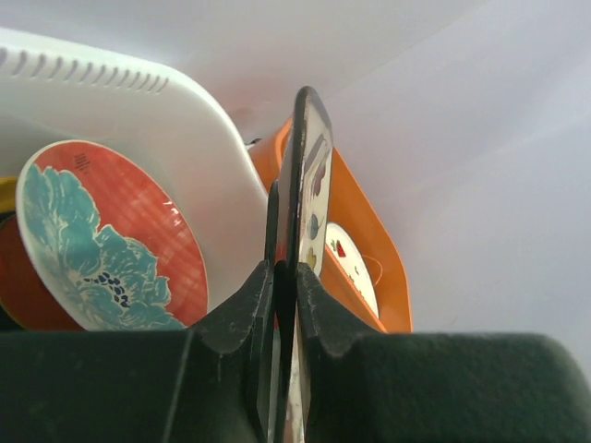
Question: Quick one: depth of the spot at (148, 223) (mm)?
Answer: 395

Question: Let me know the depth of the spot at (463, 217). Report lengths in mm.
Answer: 708

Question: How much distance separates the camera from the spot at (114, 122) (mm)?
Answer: 341

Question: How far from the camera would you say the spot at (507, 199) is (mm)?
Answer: 672

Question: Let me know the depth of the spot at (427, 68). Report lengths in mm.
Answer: 672

